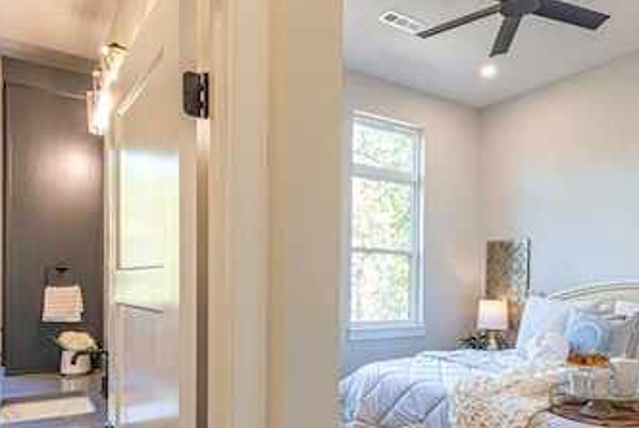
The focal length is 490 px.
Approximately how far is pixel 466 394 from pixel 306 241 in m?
1.90

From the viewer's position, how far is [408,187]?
16.1ft

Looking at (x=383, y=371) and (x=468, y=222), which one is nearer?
(x=383, y=371)

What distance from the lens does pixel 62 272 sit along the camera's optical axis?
2750 millimetres

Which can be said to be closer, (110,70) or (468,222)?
(110,70)

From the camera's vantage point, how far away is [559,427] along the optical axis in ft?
6.51

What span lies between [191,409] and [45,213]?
2277 millimetres

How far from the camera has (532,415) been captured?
2110 millimetres

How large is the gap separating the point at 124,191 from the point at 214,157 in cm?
65

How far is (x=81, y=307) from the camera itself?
8.97 ft

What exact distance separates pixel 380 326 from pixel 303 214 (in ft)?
12.4

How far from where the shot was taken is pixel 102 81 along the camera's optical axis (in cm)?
226

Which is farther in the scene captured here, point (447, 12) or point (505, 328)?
point (505, 328)

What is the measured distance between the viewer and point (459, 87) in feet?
15.9

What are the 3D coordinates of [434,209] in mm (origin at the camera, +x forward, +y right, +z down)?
(4947, 1173, -12)

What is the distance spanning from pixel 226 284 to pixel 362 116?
155 inches

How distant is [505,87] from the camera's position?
4814 millimetres

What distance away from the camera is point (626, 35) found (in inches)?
150

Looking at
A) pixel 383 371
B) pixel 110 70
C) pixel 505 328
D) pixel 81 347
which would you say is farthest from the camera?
pixel 505 328

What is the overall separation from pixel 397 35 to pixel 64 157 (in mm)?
2493

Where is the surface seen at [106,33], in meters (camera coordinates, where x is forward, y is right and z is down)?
(2.79, -1.12, -0.92)

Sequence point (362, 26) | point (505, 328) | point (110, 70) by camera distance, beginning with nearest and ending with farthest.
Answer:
point (110, 70), point (362, 26), point (505, 328)

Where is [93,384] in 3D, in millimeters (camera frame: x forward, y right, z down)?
(2341, -1115, 856)
